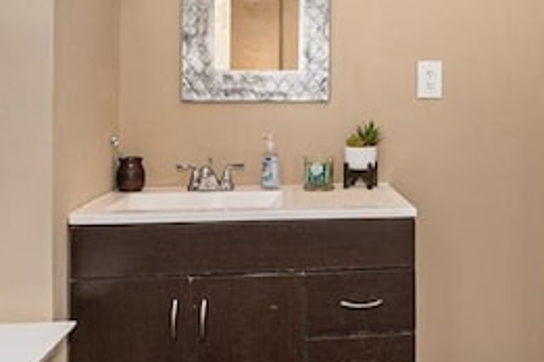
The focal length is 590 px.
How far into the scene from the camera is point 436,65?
222cm

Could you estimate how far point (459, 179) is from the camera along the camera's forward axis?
89.5 inches

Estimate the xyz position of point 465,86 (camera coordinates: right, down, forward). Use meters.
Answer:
(0.78, -0.38, 2.23)

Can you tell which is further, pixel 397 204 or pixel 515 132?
pixel 515 132

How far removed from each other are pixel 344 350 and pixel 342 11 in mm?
1221

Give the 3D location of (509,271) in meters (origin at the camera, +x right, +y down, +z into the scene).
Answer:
(0.96, 0.36, 2.31)

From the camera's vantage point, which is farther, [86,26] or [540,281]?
[540,281]

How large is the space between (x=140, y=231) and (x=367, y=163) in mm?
842

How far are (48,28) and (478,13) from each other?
1533mm

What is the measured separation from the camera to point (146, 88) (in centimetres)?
228

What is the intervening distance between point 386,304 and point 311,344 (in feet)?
0.82

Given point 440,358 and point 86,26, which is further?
point 440,358

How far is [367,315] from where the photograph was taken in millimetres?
1826

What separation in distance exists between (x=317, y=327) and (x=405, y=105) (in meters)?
0.92

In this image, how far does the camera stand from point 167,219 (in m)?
1.80

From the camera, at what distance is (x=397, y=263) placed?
1814 mm

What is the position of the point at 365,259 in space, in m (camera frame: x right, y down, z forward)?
(0.30, 0.23, 1.82)

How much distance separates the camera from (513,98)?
2221mm

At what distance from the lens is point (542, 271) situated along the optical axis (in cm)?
230

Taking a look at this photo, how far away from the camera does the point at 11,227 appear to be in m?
1.68

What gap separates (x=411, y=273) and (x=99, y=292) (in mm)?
909
